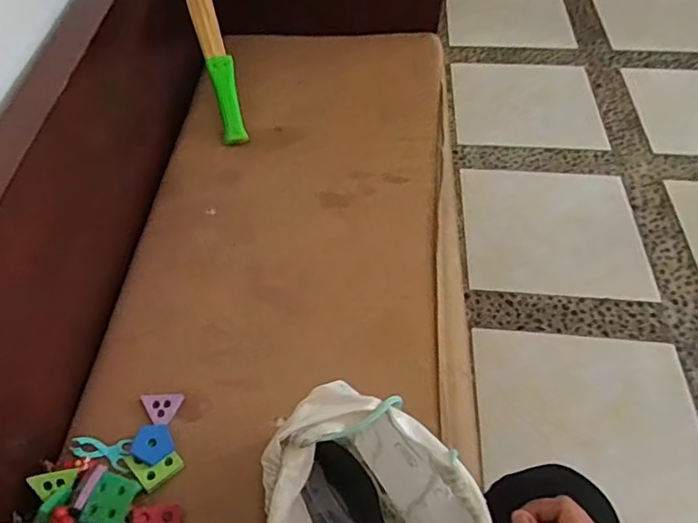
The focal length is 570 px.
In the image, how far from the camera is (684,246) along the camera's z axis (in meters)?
1.472

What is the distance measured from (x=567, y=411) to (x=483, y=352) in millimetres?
189

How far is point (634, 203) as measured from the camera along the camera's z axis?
1584mm

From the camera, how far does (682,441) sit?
3.685 ft

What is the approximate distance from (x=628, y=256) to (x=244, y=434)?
1.058m

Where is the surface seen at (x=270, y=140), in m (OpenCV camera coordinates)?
(-0.148, -0.219, 1.040)

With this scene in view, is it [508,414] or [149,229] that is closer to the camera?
[149,229]

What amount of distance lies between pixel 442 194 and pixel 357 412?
0.592 m

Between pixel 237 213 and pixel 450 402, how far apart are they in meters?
0.447

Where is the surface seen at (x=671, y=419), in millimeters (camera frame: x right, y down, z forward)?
(607, 306, 1147)

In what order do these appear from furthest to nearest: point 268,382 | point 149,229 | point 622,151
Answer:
point 622,151
point 149,229
point 268,382

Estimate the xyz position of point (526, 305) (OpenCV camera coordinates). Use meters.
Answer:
(0.380, 0.099, 1.293)

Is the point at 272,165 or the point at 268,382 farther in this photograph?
the point at 272,165

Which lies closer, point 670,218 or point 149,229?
point 149,229

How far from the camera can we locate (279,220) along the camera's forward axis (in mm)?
918

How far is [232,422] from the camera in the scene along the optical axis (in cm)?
69.1

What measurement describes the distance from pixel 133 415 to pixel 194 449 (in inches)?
3.72

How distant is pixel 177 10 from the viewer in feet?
3.380

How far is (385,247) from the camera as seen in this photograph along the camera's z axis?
0.892 metres

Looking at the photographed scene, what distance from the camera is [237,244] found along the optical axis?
87.4 centimetres

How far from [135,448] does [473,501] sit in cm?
42.1

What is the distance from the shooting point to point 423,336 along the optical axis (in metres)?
0.788

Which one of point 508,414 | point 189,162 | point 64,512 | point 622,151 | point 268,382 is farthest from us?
point 622,151
